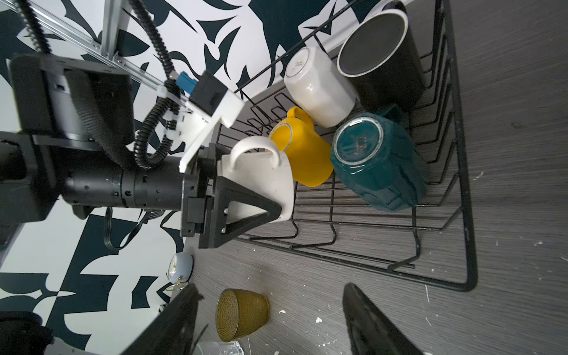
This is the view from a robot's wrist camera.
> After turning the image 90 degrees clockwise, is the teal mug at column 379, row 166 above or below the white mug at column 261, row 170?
Below.
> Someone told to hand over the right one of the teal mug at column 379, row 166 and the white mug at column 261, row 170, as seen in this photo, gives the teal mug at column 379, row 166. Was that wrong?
No.
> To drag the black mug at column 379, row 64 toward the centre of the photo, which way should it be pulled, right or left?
Left.
